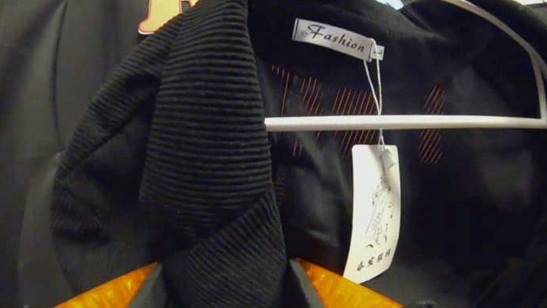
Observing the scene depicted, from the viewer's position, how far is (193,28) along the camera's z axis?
102 mm

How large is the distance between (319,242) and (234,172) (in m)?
0.058

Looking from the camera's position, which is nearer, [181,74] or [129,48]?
[181,74]

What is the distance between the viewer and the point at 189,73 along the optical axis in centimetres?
9.6

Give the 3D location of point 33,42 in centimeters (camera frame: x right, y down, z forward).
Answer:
(-78.8, -44.4, 48.8)

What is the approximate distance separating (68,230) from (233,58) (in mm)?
139

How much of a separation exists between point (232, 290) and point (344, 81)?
132 mm

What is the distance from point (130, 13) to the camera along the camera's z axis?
687 mm

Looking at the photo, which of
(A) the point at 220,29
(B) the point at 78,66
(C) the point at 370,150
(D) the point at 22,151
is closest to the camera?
(A) the point at 220,29

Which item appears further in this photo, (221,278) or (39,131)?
(39,131)

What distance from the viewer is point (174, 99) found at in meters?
0.097

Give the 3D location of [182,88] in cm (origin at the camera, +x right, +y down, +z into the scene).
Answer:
(-3.6, -3.1, 9.6)

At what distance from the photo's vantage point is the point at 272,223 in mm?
109

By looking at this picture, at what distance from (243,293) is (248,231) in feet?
0.114

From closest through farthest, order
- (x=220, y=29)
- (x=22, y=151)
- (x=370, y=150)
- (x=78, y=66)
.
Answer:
(x=220, y=29) < (x=370, y=150) < (x=22, y=151) < (x=78, y=66)

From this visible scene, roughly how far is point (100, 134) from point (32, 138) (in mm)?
782

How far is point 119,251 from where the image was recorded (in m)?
0.113

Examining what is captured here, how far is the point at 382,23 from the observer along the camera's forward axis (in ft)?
0.416

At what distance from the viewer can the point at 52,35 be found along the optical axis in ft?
1.874

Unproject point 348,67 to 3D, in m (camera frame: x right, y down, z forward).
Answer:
(0.044, -0.055, 0.133)

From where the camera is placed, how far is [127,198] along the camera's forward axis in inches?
4.65

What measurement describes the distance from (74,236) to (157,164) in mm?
82
